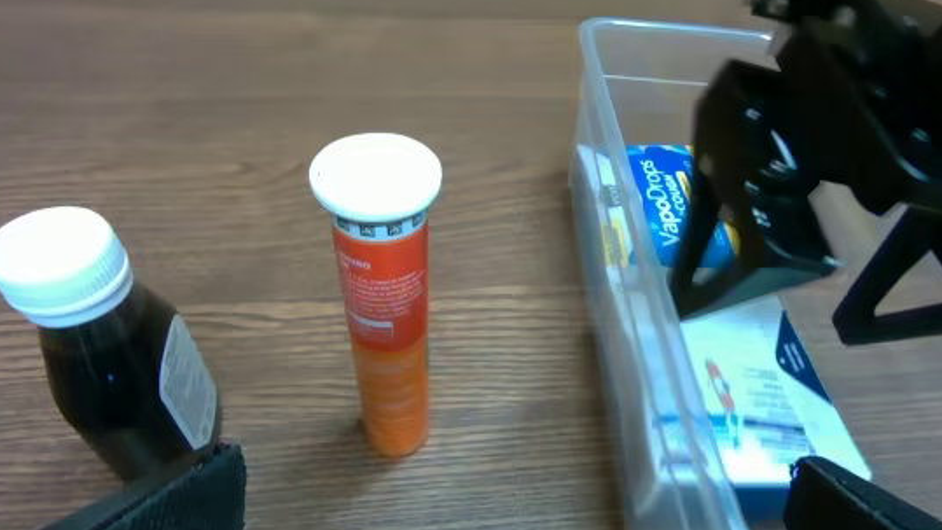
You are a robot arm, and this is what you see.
Prompt: The gripper should point straight at the white cap at pixel 55,256. How far must it move in each in-plane direction?
Response: 121mm left, 11mm up

Prompt: how far till the fingertips are even with the white cap at pixel 55,256
Response: 65mm

